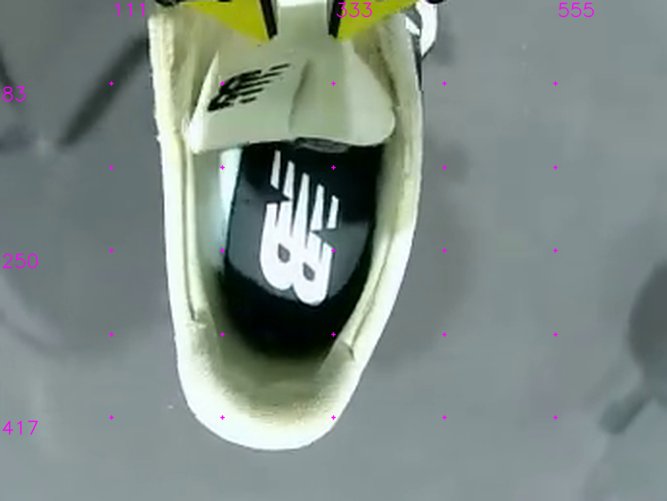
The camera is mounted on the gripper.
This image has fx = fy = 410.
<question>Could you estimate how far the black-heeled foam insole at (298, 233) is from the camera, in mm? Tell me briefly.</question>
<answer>Depth: 163 mm.</answer>
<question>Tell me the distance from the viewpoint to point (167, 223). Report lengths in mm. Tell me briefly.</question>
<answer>Maybe 116 mm.</answer>
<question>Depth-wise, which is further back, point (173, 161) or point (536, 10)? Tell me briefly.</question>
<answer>Point (536, 10), I'd say.</answer>
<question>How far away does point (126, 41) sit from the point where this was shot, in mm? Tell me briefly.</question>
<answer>186 mm.</answer>
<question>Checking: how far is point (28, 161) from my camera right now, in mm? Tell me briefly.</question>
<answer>Maybe 194 mm.</answer>
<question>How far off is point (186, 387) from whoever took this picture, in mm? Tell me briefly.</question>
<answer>Its depth is about 99 mm.</answer>
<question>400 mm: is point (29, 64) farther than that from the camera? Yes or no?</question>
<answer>No</answer>
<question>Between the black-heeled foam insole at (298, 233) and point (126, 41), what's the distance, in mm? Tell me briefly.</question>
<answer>Roughly 149 mm in a straight line.</answer>
